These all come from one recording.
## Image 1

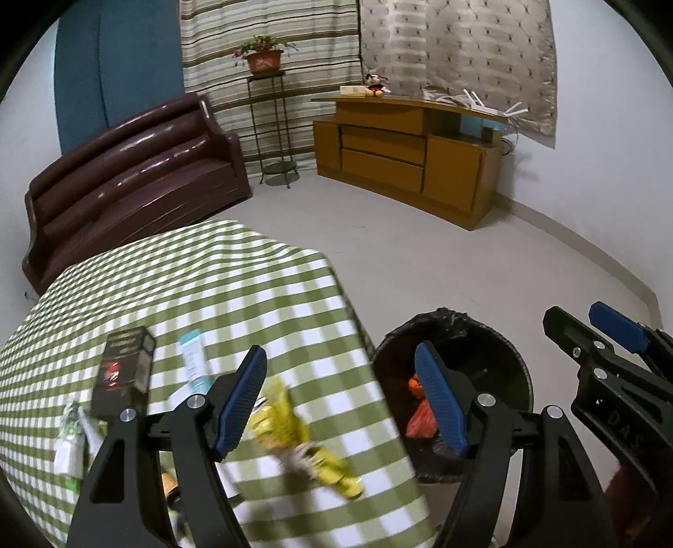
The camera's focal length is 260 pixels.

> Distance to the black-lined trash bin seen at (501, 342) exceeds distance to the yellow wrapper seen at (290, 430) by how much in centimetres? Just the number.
16.4
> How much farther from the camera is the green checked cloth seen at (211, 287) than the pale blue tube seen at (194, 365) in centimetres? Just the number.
7.2
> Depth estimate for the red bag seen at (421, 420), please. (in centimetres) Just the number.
28.2
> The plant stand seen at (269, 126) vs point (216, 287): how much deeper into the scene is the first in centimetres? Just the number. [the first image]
146.4
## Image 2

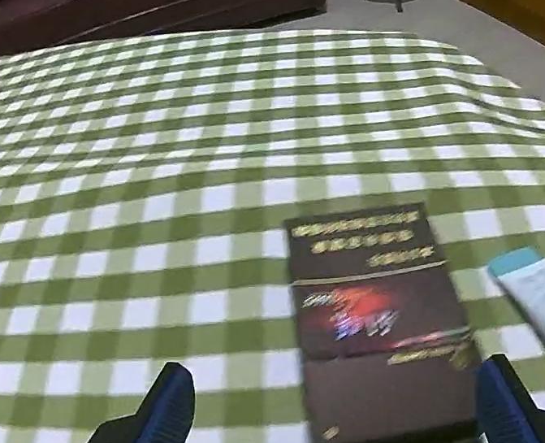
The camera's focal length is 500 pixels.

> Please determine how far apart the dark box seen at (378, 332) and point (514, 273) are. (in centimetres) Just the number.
6.8
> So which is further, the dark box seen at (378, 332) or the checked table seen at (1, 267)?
checked table
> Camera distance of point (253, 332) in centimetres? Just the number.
17.1
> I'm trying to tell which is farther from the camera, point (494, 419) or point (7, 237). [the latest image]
point (7, 237)
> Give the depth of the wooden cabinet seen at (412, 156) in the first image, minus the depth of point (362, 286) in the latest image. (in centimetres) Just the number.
110.6
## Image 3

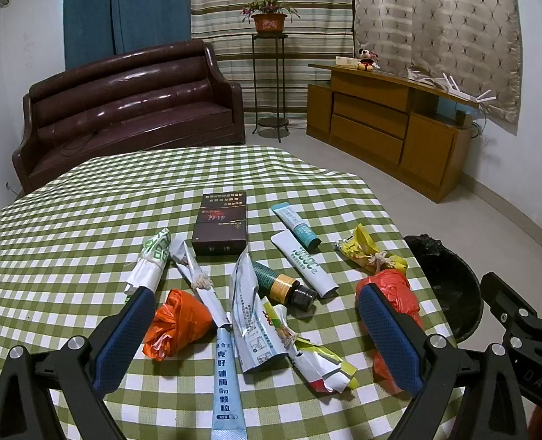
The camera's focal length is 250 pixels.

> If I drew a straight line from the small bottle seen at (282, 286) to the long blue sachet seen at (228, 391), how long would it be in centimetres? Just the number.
8.7
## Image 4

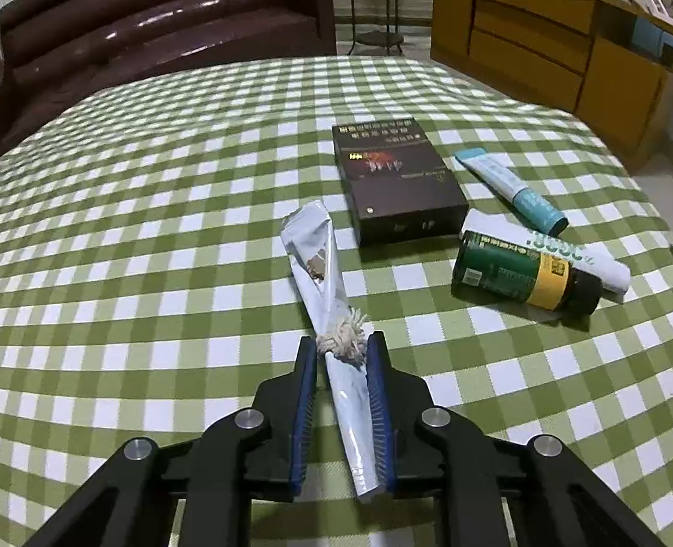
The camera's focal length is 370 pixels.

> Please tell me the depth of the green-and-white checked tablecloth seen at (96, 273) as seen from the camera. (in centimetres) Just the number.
17.4
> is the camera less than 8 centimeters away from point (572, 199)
no
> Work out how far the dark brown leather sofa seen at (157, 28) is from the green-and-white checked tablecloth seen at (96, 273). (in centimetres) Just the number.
187.3
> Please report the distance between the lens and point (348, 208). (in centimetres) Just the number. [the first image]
151.3
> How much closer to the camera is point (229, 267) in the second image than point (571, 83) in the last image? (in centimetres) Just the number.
91.3
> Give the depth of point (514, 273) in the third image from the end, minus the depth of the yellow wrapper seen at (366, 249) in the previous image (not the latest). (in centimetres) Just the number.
-5.5
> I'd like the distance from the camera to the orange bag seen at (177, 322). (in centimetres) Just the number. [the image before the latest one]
15.1
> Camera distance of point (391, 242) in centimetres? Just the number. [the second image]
16.6
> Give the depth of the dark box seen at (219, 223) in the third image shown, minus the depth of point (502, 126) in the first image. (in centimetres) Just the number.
-87.4
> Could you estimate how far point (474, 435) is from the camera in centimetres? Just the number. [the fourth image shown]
6.9
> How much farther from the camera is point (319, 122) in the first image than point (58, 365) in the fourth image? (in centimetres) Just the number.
145.0
